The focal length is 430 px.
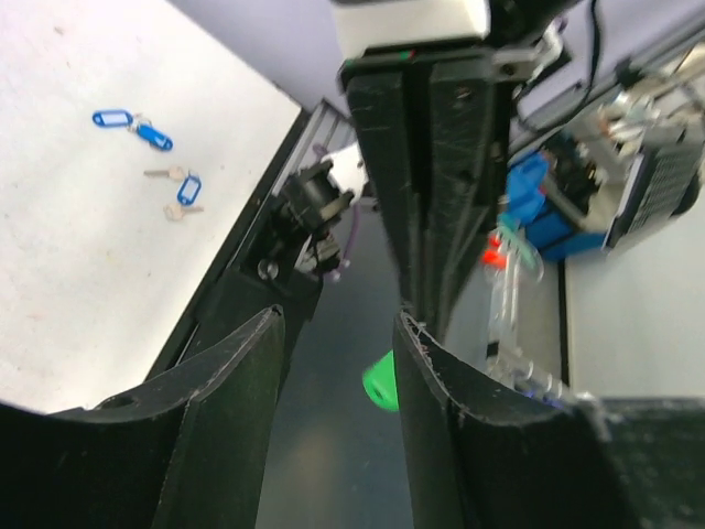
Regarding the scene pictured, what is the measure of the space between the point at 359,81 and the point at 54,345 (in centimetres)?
43.3

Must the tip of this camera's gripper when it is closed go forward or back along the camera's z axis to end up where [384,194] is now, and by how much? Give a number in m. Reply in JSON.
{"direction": "forward", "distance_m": 0.036}

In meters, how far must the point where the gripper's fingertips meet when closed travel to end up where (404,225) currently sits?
0.06

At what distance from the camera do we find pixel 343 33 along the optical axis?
0.566ft

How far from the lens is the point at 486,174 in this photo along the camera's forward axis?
197 mm

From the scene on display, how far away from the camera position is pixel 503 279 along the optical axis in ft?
3.10

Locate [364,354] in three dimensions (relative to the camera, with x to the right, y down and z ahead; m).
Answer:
(0.021, 0.129, 0.659)

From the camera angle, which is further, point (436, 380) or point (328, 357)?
point (328, 357)

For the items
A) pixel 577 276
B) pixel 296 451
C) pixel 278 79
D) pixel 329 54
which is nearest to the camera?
pixel 296 451

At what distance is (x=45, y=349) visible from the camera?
0.43m

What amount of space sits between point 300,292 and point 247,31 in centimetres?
46.6

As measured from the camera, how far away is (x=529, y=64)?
16.3 centimetres

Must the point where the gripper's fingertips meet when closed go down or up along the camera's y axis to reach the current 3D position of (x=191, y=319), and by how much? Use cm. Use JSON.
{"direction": "down", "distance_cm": 4.4}

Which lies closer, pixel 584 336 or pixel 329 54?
pixel 329 54

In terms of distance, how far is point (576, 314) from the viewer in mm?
2521

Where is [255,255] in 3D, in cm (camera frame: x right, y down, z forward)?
(-13.2, -2.0, 60.0)

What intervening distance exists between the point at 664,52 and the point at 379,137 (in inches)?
23.83

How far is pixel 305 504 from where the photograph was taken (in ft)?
1.73

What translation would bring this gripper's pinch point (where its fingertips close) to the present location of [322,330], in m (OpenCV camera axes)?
(-0.036, 0.071, 0.482)

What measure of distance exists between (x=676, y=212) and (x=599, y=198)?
2.064 ft

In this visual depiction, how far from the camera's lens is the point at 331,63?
0.75 m

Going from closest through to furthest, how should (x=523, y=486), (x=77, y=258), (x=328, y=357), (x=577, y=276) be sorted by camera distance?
(x=523, y=486), (x=77, y=258), (x=328, y=357), (x=577, y=276)

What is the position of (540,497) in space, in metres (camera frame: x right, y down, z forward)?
(0.018, 0.022, 0.041)

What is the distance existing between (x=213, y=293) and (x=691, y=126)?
29.15 inches

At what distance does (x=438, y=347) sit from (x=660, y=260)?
267.9 cm

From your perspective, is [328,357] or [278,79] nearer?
[328,357]

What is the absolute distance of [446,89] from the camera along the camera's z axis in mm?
158
